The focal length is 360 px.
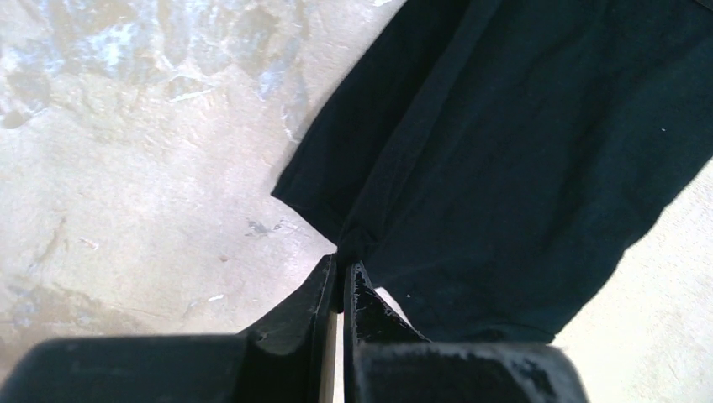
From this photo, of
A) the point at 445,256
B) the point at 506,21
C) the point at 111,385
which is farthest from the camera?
the point at 445,256

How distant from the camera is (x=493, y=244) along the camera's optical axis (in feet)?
0.67

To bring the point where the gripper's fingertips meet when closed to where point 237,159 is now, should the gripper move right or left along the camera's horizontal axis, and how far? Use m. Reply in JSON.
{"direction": "left", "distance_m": 0.056}

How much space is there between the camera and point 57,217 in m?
0.19

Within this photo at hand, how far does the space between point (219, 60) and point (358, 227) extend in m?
0.10

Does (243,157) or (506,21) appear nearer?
(506,21)

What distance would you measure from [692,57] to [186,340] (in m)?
0.24

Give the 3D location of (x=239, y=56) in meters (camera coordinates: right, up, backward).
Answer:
(-0.057, 0.068, -0.168)

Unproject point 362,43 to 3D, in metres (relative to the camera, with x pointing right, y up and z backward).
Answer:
(0.001, 0.075, -0.169)

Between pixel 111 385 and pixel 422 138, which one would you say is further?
pixel 422 138

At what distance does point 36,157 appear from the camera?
17.9 cm

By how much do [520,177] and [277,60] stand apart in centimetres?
13.7

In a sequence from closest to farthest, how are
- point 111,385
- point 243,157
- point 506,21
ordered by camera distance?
point 111,385 → point 506,21 → point 243,157

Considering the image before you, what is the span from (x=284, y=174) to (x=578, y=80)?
0.15m

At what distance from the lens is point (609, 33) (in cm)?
17.0

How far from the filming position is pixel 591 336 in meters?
0.24

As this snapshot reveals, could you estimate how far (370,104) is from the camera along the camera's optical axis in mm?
177

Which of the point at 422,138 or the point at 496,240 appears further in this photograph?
the point at 496,240

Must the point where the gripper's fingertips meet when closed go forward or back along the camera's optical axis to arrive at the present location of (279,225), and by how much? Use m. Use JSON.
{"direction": "forward", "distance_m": 0.051}

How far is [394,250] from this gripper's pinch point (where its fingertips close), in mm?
56

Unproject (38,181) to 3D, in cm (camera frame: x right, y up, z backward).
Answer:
(-16.5, 1.1, -18.3)

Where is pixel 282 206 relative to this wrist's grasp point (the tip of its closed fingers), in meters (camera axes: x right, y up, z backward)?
(-0.035, 0.022, -0.047)

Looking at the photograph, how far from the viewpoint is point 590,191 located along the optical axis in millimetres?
194

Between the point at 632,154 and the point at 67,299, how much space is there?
1.064ft

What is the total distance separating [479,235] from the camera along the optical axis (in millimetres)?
201

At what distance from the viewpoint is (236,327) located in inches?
8.71

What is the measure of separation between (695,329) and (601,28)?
0.22 m
